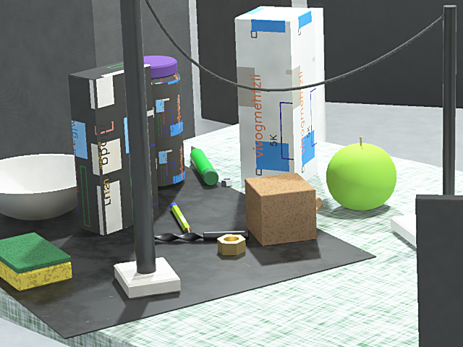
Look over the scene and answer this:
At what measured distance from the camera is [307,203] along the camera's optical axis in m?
1.469

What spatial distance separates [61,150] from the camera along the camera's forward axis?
314.9cm

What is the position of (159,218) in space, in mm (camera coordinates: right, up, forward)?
(-81, -51, 1570)

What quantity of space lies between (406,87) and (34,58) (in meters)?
0.864

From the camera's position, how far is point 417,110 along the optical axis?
5213mm

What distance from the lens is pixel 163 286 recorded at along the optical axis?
1349 millimetres

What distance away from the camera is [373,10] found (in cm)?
279.8

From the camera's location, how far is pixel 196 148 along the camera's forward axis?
176.8 cm

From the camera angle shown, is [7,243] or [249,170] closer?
[7,243]

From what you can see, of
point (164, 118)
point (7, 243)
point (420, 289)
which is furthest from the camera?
point (164, 118)

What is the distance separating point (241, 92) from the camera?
1643mm

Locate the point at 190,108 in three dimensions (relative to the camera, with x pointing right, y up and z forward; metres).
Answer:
(-0.094, 0.151, 3.215)

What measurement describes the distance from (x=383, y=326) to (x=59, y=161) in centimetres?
55.4

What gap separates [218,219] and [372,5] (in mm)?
1330

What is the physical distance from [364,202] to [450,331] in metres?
0.519

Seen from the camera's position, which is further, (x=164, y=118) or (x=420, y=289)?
(x=164, y=118)

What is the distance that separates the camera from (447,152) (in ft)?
4.700
